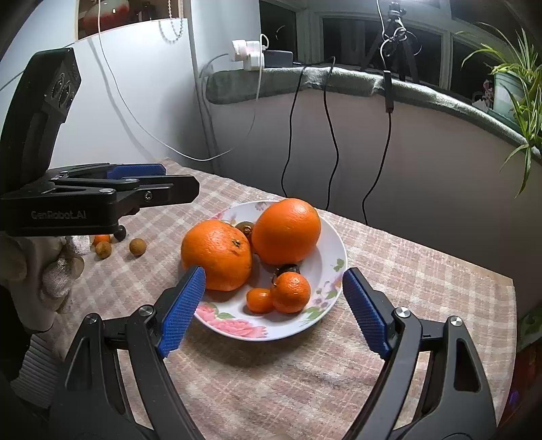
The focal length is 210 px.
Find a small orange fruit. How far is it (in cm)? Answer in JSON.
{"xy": [290, 289], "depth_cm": 16.3}
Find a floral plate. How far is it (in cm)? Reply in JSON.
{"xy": [224, 312], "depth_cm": 17.7}
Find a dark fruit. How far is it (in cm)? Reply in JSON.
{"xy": [119, 237], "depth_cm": 27.7}
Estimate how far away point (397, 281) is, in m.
0.205
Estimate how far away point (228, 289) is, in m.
0.189
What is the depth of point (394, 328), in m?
0.064
